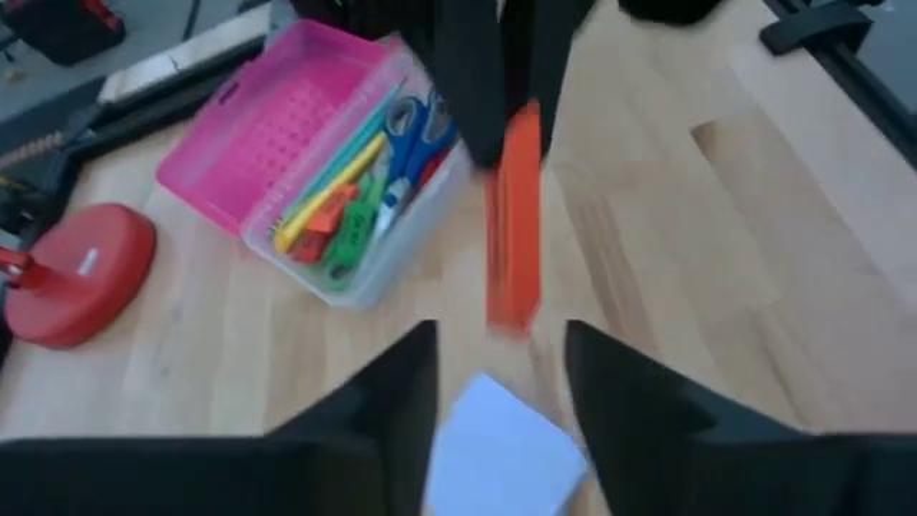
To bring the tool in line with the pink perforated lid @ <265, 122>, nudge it left.
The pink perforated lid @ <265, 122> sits 45 centimetres from the camera.
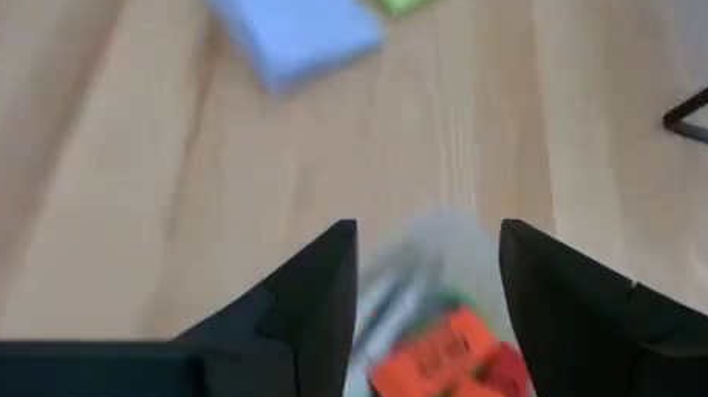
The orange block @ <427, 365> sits 19 centimetres from the camera.
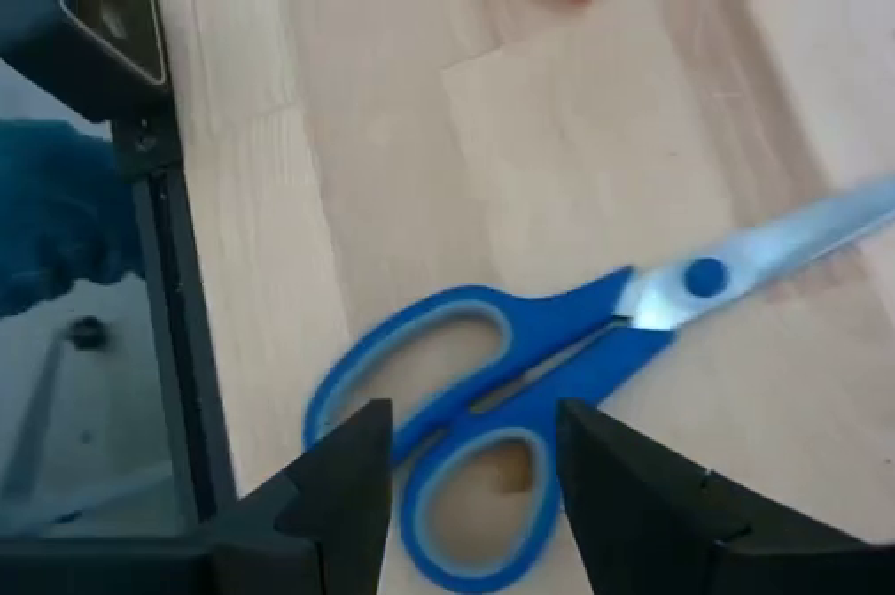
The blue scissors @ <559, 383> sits 15 centimetres from the camera.
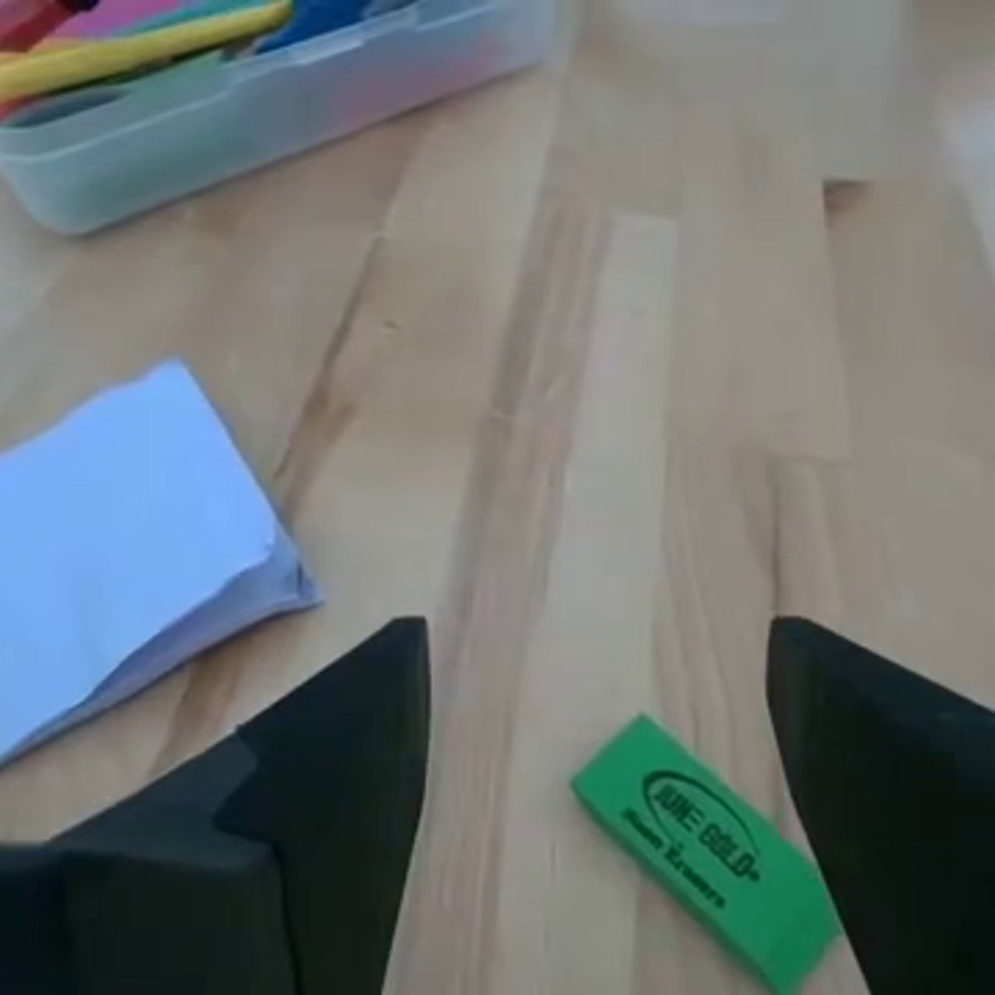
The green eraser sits 15 centimetres from the camera.
